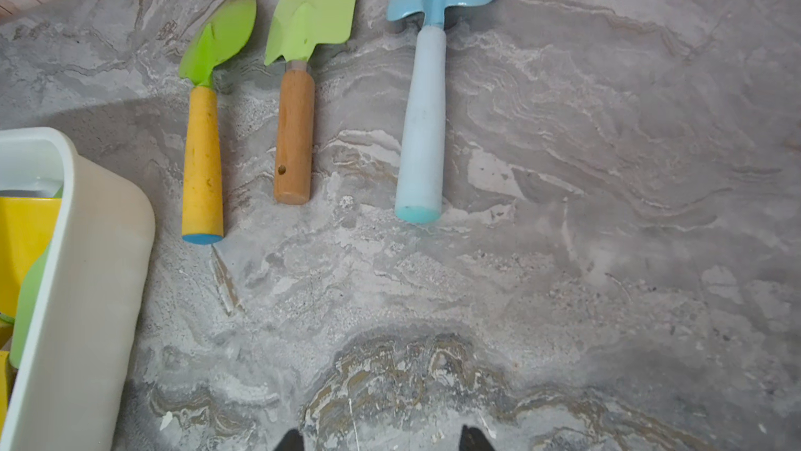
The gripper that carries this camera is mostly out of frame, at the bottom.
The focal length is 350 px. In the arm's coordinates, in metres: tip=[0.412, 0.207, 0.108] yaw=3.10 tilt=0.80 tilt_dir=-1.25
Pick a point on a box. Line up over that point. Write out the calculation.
Box: at (66, 320)
Spot straight below the gripper: (449, 405)
Offset right in the picture ≈ -0.203 m
Offset up in the picture ≈ 0.039 m
Picture right, in the arm's axes = (cos(yaw), sin(yaw)) = (cos(3.10), sin(3.10)) = (-0.999, 0.042)
Picture up, in the arm's axes = (-sin(yaw), cos(yaw)) = (-0.042, -0.999)
Move = offset right · picture right + offset up · picture up = -0.203 · (-0.999, 0.042) + 0.039 · (-0.042, -0.999) = (0.201, -0.047) m
Target = tip + move = (0.412, 0.207) + (0.201, -0.047) = (0.613, 0.160) m
Length of the move = √(0.201² + (-0.047)²) = 0.206 m
Already lined up (within 0.02 m)? 0.206 ≥ 0.02, so no
